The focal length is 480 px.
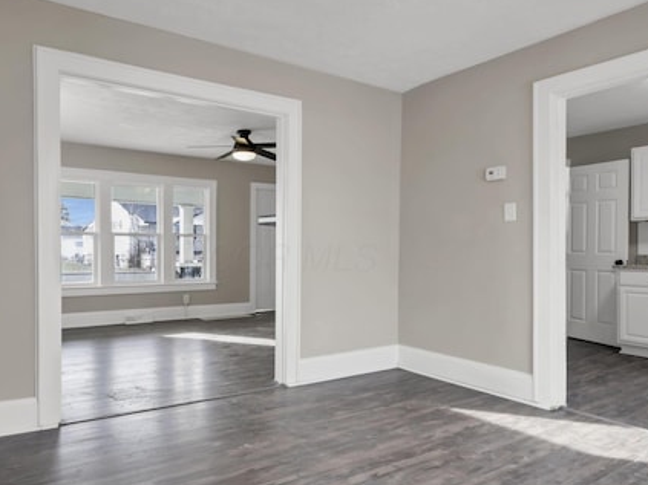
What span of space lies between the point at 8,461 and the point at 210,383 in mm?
1697

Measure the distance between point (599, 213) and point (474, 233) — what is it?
112 inches

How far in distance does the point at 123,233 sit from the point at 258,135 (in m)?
2.64

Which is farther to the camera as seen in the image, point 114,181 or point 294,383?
point 114,181

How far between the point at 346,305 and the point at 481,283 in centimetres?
111

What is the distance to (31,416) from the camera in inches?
106

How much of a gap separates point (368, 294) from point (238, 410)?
1.69 metres

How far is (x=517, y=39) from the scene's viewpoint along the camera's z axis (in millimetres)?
3560

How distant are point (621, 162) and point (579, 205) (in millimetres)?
640

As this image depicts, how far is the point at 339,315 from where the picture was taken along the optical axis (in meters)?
4.21

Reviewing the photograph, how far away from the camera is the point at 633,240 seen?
6015 mm

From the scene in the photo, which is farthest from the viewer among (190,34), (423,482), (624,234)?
(624,234)

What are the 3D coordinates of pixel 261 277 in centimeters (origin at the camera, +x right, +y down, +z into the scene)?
(-113, 63, 840)

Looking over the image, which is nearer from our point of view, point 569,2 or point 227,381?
point 569,2

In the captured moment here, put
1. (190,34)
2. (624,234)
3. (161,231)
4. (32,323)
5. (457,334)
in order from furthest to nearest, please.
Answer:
(161,231), (624,234), (457,334), (190,34), (32,323)

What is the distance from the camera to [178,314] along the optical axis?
24.2 feet

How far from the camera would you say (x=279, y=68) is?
3.84 metres

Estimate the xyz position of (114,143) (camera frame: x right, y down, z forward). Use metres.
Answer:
(-2.93, -1.38, 6.49)

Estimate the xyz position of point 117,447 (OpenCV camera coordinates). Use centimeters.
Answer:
(-114, 113, 253)

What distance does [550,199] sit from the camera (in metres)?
3.54

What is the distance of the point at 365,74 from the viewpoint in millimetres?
4146

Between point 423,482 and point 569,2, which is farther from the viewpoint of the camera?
point 569,2

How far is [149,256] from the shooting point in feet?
23.9
